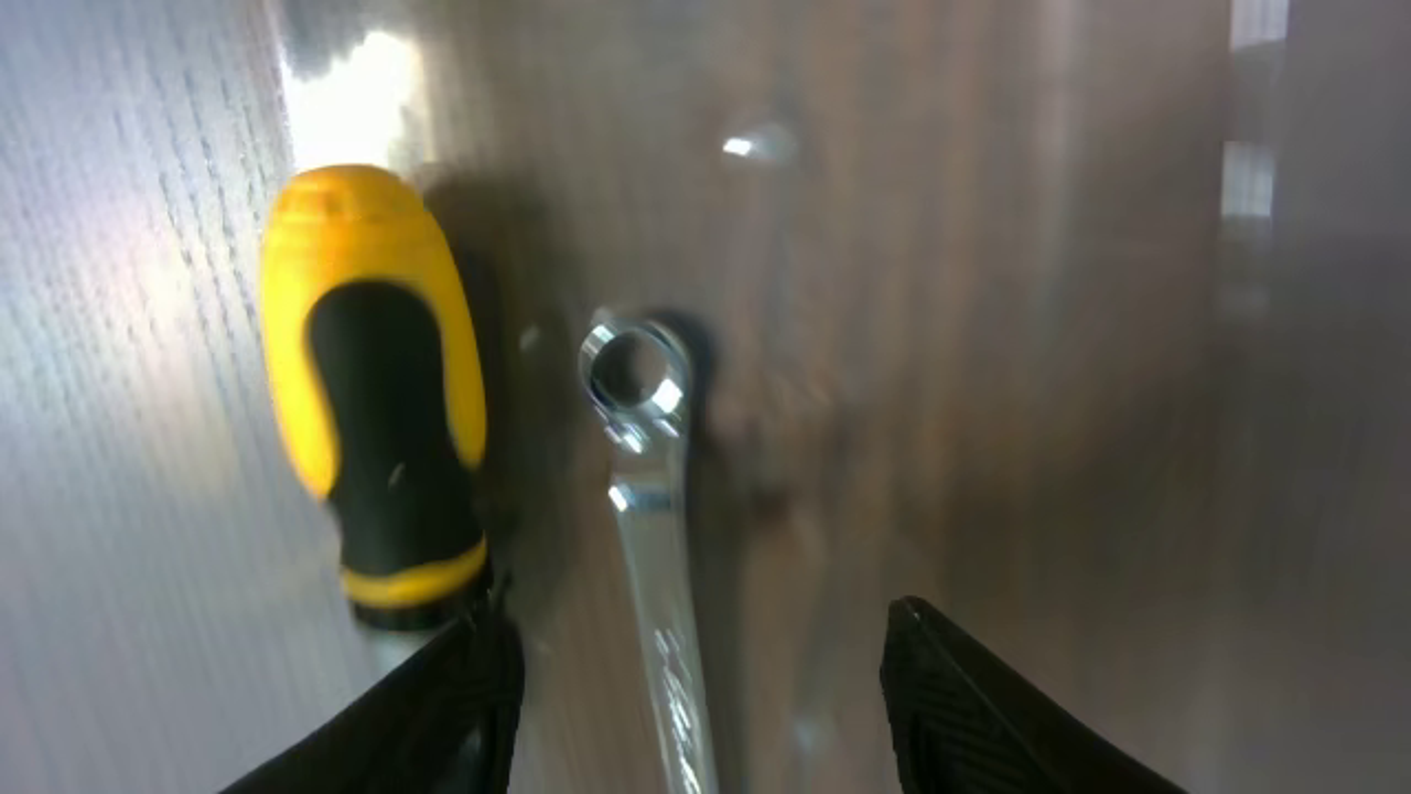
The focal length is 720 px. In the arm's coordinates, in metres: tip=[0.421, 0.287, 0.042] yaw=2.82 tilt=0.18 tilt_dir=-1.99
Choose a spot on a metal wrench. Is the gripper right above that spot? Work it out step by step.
Metal wrench: pixel (644, 409)
Where the gripper would land: (695, 508)
Gap right in the image ~ -0.009 m
Gap up in the image ~ 0.021 m
Image right, in the arm's axes = (cos(yaw), sin(yaw)) = (cos(2.82), sin(2.82)) = (-0.949, 0.316)
Image up, in the arm's axes = (-sin(yaw), cos(yaw)) = (-0.316, -0.949)
Move = gap right * image right + gap up * image up = -0.009 * (-0.949, 0.316) + 0.021 * (-0.316, -0.949) = (0.002, -0.023) m
New position = tip + move = (0.421, 0.287) + (0.002, -0.023) = (0.423, 0.264) m
Length of the move = sqrt(0.002**2 + (-0.023)**2) = 0.023 m
Lined up (within 0.02 m)? 0.023 >= 0.02, so no
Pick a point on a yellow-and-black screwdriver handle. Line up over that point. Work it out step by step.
Yellow-and-black screwdriver handle: pixel (364, 312)
Where the gripper would land: (695, 508)
Gap right in the image ~ -0.046 m
Gap up in the image ~ 0.044 m
Image right, in the arm's axes = (cos(yaw), sin(yaw)) = (cos(2.82), sin(2.82)) = (-0.949, 0.316)
Image up, in the arm's axes = (-sin(yaw), cos(yaw)) = (-0.316, -0.949)
Move = gap right * image right + gap up * image up = -0.046 * (-0.949, 0.316) + 0.044 * (-0.316, -0.949) = (0.030, -0.056) m
New position = tip + move = (0.421, 0.287) + (0.030, -0.056) = (0.451, 0.231) m
Length of the move = sqrt(0.030**2 + (-0.056)**2) = 0.064 m
Lined up to begin with (within 0.02 m)? 0.064 >= 0.02, so no
